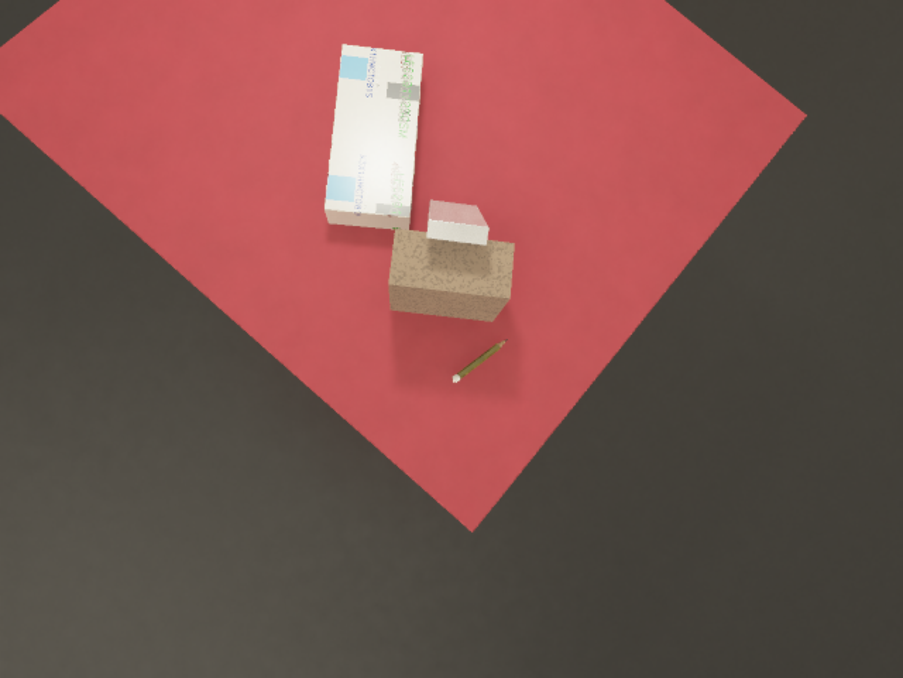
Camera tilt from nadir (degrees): 12
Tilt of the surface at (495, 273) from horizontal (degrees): 0
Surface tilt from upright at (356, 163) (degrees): 90
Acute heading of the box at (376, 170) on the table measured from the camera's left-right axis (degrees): 86
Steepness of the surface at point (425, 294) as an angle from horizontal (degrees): 89
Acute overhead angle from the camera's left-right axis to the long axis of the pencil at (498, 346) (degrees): 38
